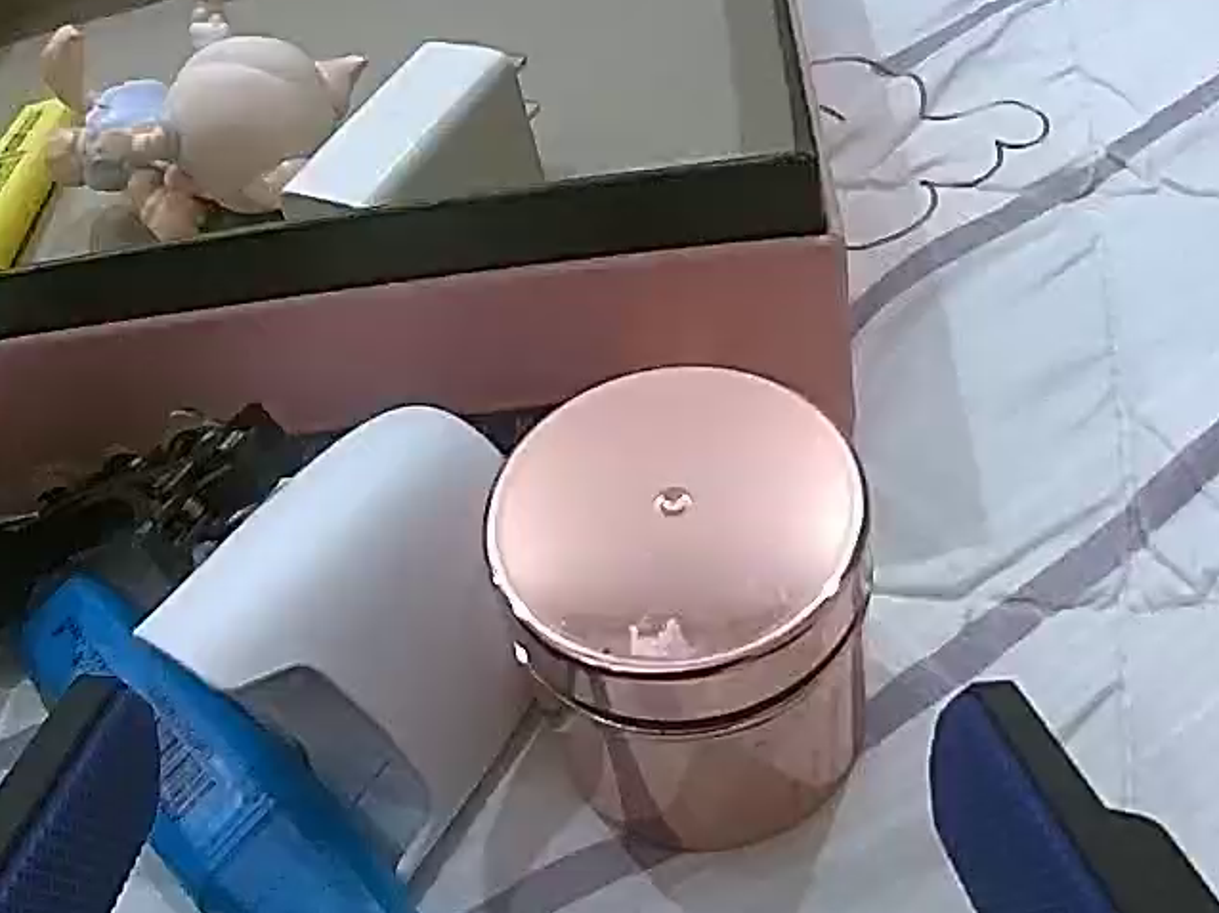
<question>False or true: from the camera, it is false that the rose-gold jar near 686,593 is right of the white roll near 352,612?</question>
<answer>false</answer>
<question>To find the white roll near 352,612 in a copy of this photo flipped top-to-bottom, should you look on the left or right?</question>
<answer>left</answer>
